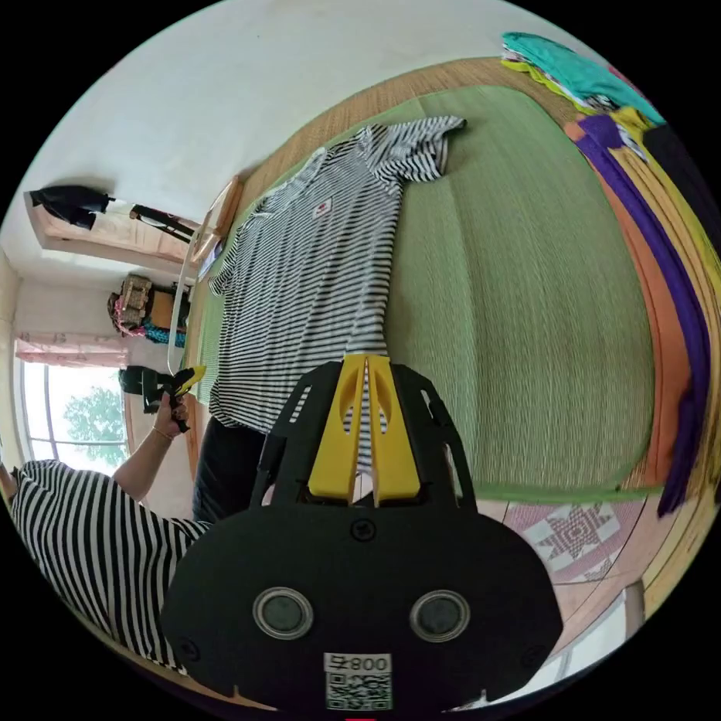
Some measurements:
[INFO] the green woven mat at column 516, row 295 distance to camera: 17.9 cm
[INFO] point column 280, row 172 camera distance: 51.3 cm
[INFO] dist point column 304, row 438 to point column 398, row 383: 4.7 cm
[INFO] point column 379, row 250 z-depth: 27.5 cm
